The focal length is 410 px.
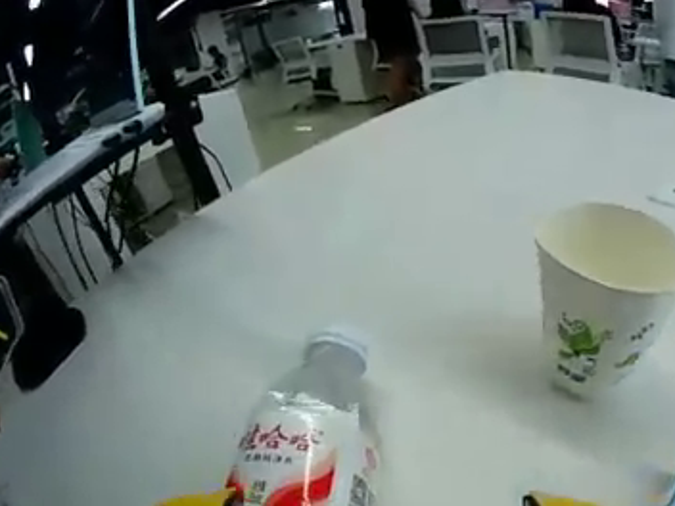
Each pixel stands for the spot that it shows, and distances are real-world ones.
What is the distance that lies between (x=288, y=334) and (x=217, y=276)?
0.12m

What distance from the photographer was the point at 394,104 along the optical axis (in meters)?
3.49

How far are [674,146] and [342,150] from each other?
1.554 ft

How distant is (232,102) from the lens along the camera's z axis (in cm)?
186.4

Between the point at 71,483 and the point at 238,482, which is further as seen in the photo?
the point at 71,483

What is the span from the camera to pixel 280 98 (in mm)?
4687

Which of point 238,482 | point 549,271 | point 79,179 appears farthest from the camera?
point 79,179

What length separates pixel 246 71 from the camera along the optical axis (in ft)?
17.03

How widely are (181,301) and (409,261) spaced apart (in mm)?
196

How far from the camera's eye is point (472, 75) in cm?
247.4

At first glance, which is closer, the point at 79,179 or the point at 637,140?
the point at 79,179

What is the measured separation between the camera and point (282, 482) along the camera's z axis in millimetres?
118

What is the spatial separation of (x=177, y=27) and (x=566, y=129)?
582.9 centimetres

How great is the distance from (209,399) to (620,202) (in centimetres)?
37.8

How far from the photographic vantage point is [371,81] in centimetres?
396.9

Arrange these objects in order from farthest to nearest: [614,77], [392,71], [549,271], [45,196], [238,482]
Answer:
[392,71] → [614,77] → [45,196] → [549,271] → [238,482]

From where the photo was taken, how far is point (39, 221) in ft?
4.25

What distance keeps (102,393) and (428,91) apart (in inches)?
112.37

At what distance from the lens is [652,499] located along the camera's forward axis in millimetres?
111

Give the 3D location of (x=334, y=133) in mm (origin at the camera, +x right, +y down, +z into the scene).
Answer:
(-37, -1026, 3346)

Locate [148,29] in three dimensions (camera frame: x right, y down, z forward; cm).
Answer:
(-25.4, -30.7, 43.8)

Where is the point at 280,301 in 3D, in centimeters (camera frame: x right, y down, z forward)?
(-4.2, 3.5, 29.6)

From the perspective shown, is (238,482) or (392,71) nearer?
(238,482)
